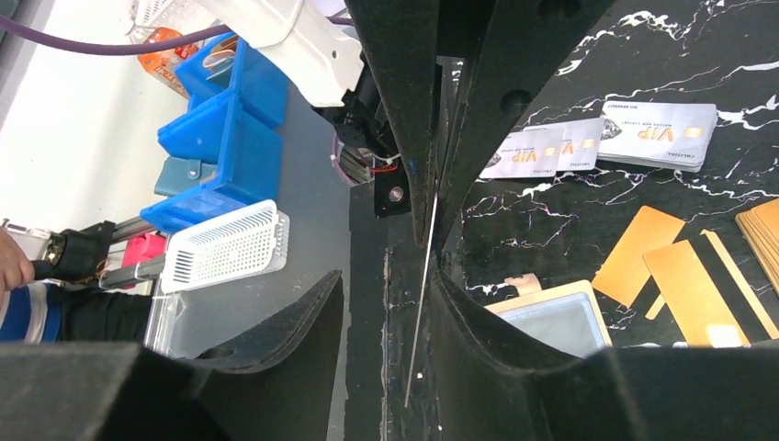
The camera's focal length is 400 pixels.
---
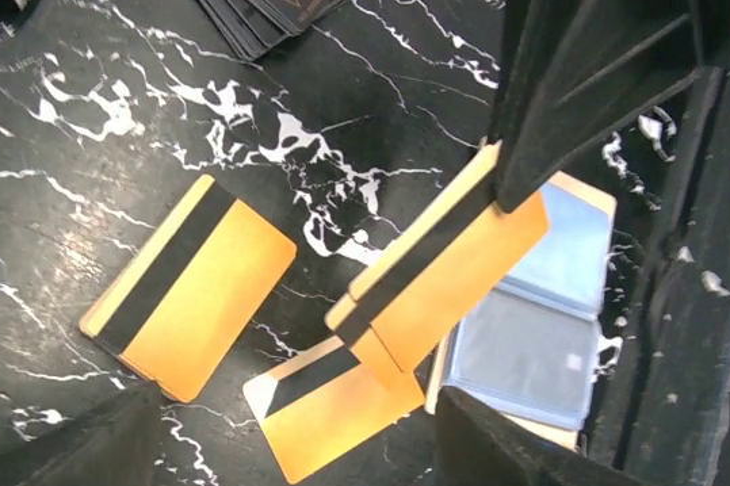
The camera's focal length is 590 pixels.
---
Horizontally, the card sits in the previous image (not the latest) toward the right.
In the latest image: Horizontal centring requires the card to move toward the right.
